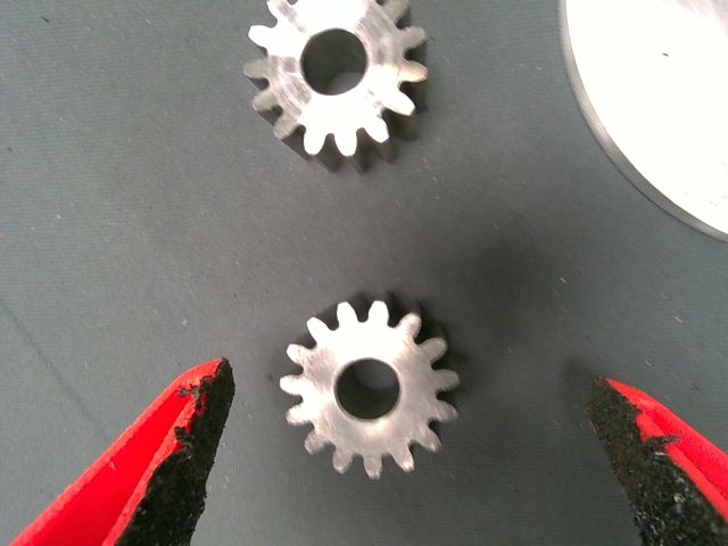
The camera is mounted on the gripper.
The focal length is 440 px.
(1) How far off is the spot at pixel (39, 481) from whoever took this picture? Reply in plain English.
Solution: The z-distance from the camera to the spot at pixel (39, 481) is 14.1cm.
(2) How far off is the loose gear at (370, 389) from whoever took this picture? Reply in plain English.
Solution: The z-distance from the camera to the loose gear at (370, 389) is 12.6cm.
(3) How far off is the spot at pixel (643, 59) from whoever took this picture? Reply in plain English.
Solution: The z-distance from the camera to the spot at pixel (643, 59) is 10.8cm.
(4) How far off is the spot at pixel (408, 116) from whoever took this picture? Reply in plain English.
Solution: The z-distance from the camera to the spot at pixel (408, 116) is 9.9cm.
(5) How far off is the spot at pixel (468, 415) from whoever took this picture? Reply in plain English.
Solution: The z-distance from the camera to the spot at pixel (468, 415) is 12.6cm.
